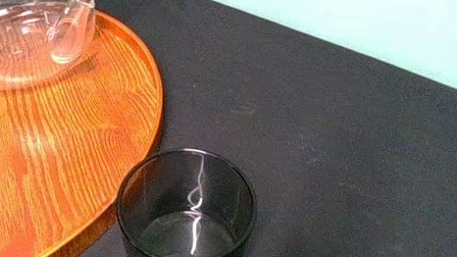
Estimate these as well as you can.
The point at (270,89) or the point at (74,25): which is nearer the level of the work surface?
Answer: The point at (270,89)
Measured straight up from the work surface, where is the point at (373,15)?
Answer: Around 0.032 meters
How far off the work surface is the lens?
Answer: Around 0.205 meters
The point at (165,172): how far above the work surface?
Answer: Around 0.040 meters
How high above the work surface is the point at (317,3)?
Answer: Around 0.027 meters
